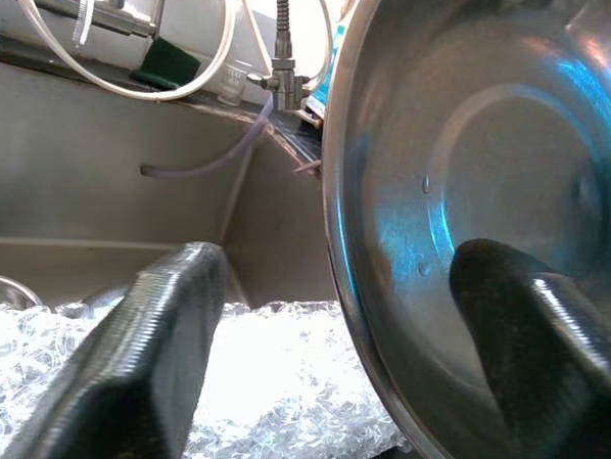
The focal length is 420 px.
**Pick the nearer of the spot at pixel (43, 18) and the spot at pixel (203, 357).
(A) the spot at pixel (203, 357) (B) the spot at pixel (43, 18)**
(A) the spot at pixel (203, 357)

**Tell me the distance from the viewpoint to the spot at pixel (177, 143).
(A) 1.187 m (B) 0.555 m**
(B) 0.555 m

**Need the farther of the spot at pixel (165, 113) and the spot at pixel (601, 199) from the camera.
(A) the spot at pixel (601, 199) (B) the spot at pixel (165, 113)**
(B) the spot at pixel (165, 113)

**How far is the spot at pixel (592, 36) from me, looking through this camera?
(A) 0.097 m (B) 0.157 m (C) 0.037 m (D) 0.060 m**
(B) 0.157 m

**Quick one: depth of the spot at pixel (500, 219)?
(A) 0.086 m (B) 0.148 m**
(B) 0.148 m

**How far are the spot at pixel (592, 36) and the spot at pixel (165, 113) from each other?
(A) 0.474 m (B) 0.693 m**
(A) 0.474 m

